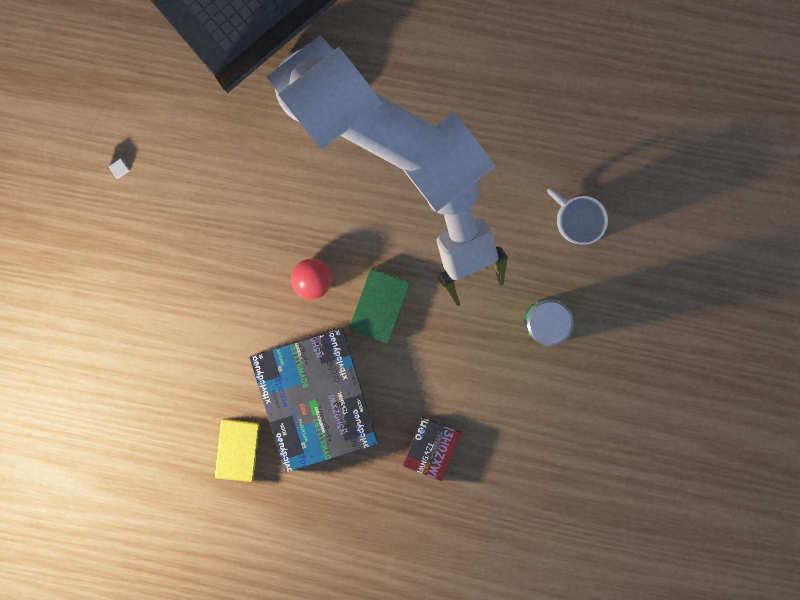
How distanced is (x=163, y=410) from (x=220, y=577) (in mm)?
289

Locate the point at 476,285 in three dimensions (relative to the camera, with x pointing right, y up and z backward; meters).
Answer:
(0.125, 0.024, -4.807)

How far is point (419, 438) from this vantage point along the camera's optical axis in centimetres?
478.4

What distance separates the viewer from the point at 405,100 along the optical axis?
480.0 cm

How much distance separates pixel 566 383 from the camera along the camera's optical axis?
189.44 inches

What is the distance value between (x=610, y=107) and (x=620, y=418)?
50.8 centimetres

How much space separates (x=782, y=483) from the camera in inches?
189.63

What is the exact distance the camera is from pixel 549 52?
15.741 ft

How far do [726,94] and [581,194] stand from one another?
11.30 inches

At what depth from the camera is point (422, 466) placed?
4785mm

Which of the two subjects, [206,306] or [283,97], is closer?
[283,97]

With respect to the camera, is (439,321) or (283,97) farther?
(439,321)

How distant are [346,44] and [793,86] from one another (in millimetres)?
732

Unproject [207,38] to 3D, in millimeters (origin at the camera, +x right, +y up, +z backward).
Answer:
(-313, 425, -4785)

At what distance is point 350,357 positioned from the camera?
475.8 centimetres

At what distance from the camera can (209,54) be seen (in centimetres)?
478.5

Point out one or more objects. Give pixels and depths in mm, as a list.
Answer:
- sponge [379, 305]: 4779 mm
